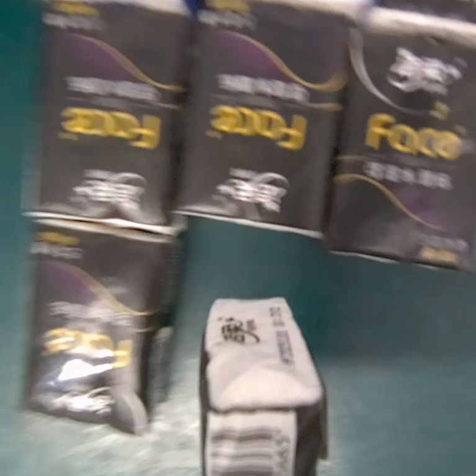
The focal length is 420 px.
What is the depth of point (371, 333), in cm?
15.8
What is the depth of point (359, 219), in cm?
13.3
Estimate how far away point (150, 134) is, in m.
0.134
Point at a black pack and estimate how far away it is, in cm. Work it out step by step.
Position in the image: (269, 74)
Endpoints: (188, 105), (338, 125)
Size in pixels = sqrt((338 - 188)^2 + (125 - 105)^2) = 151 px
Physical size: about 4.8 cm
Distance from the camera = focal length * physical size / size in pixels = 420 * 4.8 / 151 = 13.4 cm
